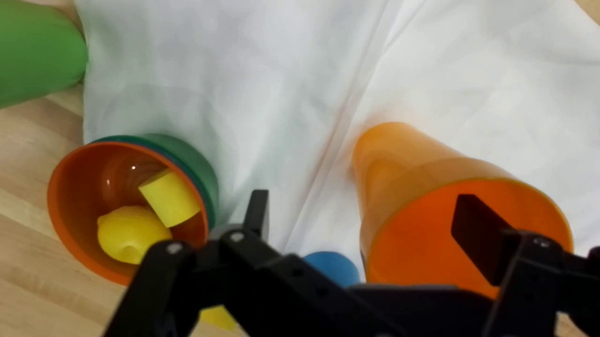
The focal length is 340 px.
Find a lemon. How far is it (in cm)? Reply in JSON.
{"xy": [133, 234], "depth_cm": 25.8}
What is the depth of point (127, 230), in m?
0.26
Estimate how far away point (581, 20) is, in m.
0.24
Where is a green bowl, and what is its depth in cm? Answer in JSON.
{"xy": [199, 171], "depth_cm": 26.0}
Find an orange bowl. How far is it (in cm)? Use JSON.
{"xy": [87, 183], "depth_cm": 27.6}
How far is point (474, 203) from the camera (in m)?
0.14
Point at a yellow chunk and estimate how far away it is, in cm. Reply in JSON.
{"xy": [170, 198], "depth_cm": 24.5}
